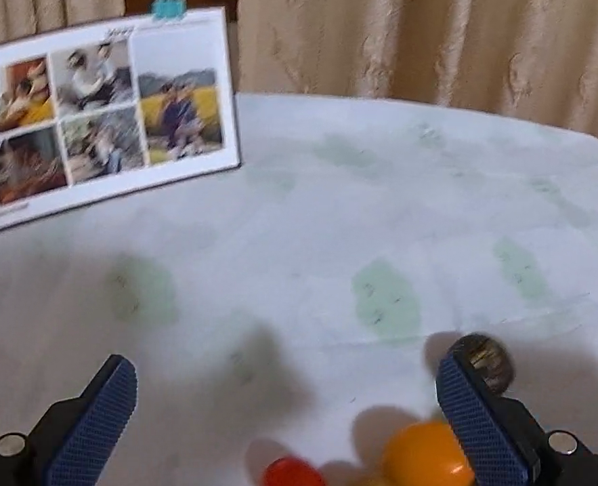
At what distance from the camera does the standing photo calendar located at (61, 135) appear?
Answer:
Around 277 mm.
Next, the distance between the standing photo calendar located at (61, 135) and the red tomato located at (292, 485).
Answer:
Around 287 mm.
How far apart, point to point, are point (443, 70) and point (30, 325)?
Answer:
Around 655 mm.
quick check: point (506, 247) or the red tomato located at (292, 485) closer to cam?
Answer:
The red tomato located at (292, 485).
